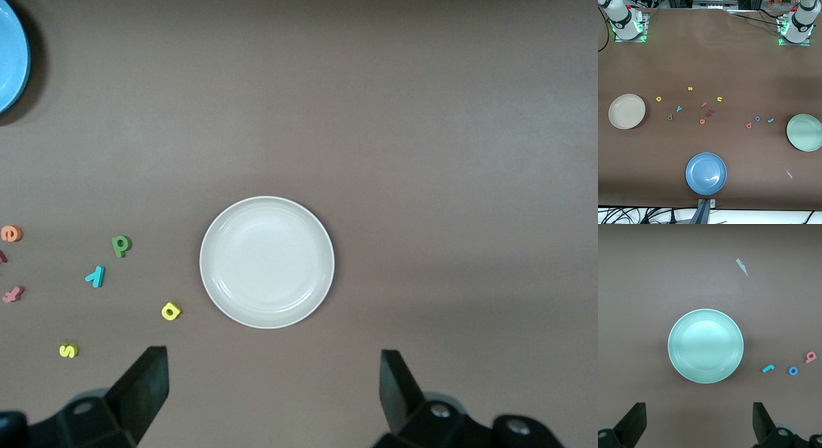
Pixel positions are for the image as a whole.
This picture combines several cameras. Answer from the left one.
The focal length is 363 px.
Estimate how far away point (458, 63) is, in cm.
51.9
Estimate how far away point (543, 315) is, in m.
0.55
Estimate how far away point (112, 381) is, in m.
0.58
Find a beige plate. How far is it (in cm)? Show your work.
Location: (268, 262)
Opposite edges: (199, 262), (334, 262)
Size in the image = 334 - 199 = 135 px
Physical size: about 19.9 cm
Distance = focal length * physical size / size in the image = 363 * 19.9 / 135 = 53.5 cm
